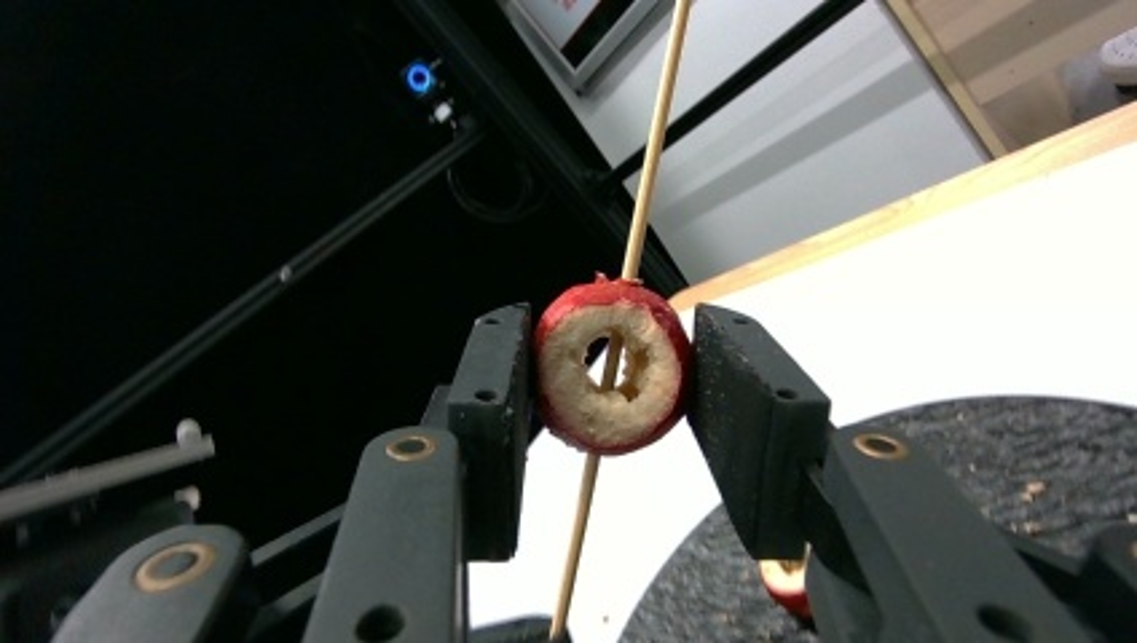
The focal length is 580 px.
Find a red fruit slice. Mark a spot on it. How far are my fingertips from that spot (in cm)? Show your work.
Where the fingertips would meet: at (613, 354), depth ≈ 11.2 cm
Red fruit slice: at (612, 421), depth ≈ 9.7 cm
Forward = object depth - fingertip depth = 9.7 - 11.2 = -1.5 cm
Right of the fingertips ≈ -0.1 cm
Down from the fingertips ≈ 1.0 cm
Distance = √(forward² + right² + down²) = √((-1.5)² + (-0.1)² + 1.0²) = 1.8 cm
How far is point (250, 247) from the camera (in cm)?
126.2
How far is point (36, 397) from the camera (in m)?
1.034
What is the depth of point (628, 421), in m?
0.097
